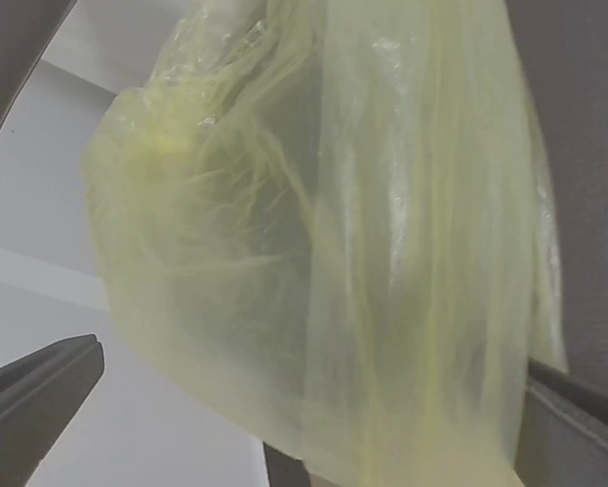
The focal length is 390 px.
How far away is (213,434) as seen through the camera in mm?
641

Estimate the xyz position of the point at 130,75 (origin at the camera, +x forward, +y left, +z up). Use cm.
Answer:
(55.7, 28.5, 26.6)

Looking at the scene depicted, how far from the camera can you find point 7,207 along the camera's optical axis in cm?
56.0

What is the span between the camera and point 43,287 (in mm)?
256

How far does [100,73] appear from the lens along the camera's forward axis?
0.538 m

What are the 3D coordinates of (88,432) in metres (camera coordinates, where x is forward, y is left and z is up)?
(0.504, 0.301, -0.287)

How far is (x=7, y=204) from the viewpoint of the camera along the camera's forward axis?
1.842 feet

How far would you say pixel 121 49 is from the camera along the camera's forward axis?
512mm

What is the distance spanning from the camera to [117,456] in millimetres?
516

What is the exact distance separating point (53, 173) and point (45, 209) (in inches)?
3.35

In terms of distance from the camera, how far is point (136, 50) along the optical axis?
0.520 m

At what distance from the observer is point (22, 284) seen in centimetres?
24.6

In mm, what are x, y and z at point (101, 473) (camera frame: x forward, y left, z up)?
(485, 273, -339)
